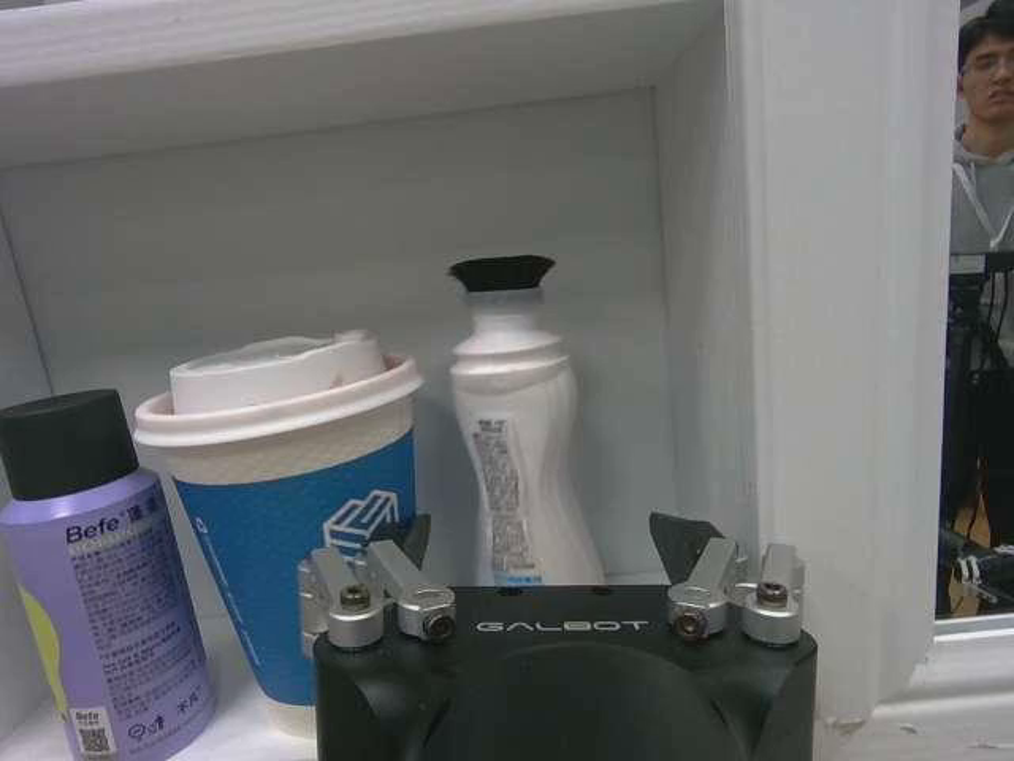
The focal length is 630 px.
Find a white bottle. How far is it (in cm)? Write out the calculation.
Pixel: (518, 436)
Endpoints: (462, 431), (575, 415)
Apparent span = √((575 − 462)² + (431 − 415)²) = 114 px
True span ≈ 3.9 cm
Depth = focal length × true span ÷ apparent span = 630 × 3.9 ÷ 114 = 21.6 cm
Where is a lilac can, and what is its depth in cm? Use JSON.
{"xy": [100, 579], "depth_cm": 18.8}
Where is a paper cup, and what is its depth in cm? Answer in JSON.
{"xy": [282, 508], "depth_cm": 17.7}
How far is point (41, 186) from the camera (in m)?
0.248
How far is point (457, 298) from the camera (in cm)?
26.0
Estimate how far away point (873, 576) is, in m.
0.167
